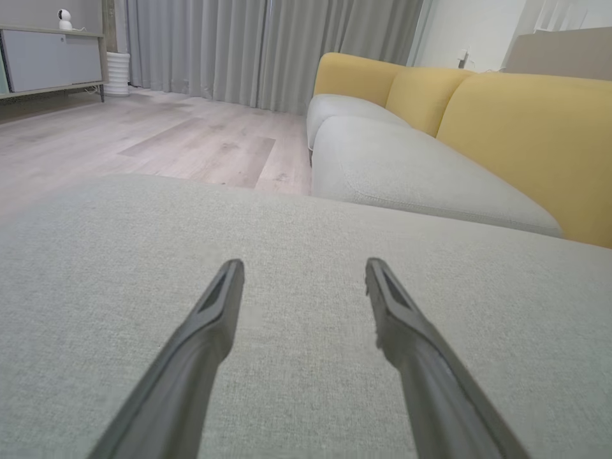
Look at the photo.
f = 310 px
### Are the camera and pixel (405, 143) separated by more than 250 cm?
no

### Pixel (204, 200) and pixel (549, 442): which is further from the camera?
pixel (204, 200)

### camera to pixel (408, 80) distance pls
about 219.9 cm

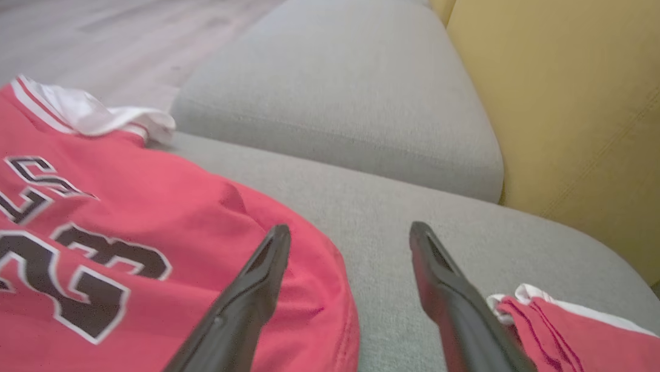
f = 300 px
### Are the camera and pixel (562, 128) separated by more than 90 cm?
no

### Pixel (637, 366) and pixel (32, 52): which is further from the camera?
pixel (32, 52)

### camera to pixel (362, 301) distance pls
about 19.6 cm

